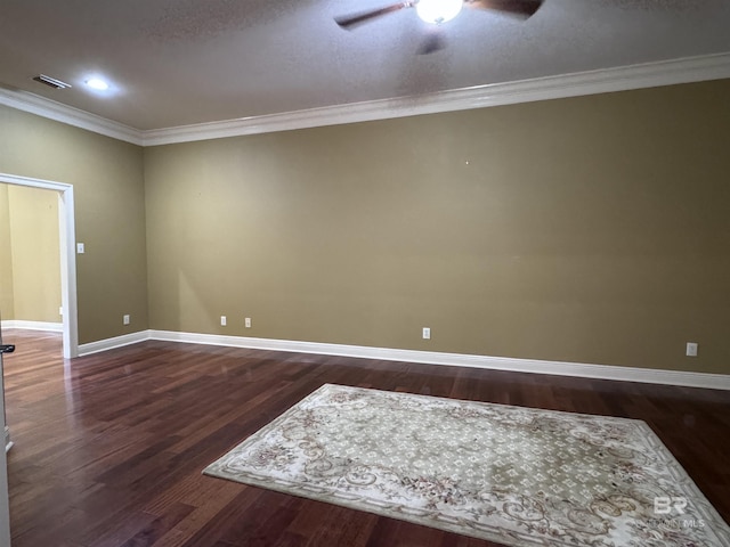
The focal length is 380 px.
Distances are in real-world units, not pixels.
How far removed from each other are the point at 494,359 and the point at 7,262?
24.8 ft

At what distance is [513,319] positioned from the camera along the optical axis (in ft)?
13.2

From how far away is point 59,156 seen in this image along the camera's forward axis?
443 centimetres

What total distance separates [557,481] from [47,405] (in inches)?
151

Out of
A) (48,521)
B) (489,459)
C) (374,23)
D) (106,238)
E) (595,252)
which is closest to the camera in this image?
(48,521)

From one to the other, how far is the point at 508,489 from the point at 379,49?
3.30 m

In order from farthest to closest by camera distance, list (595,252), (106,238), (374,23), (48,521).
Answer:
(106,238) > (595,252) > (374,23) > (48,521)

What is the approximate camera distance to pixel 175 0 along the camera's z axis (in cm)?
248

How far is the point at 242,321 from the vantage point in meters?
5.09

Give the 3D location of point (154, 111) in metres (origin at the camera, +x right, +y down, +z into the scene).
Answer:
(-2.53, -1.95, 4.52)

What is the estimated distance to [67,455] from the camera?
7.75ft

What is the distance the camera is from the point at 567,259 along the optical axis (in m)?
3.85

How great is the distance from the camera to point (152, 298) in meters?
5.54

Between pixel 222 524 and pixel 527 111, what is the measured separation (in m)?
4.29

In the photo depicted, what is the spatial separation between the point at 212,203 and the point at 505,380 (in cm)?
429

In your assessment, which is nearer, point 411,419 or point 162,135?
point 411,419

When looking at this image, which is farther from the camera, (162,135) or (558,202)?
(162,135)

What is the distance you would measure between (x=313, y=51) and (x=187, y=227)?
10.6ft

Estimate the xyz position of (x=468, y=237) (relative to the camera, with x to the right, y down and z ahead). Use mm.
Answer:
(1136, -395, 4141)

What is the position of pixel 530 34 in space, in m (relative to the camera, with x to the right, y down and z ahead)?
(1.30, -1.87, 2.95)

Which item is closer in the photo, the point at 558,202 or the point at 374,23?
the point at 374,23

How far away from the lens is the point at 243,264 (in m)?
5.05

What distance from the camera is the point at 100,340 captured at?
4879mm
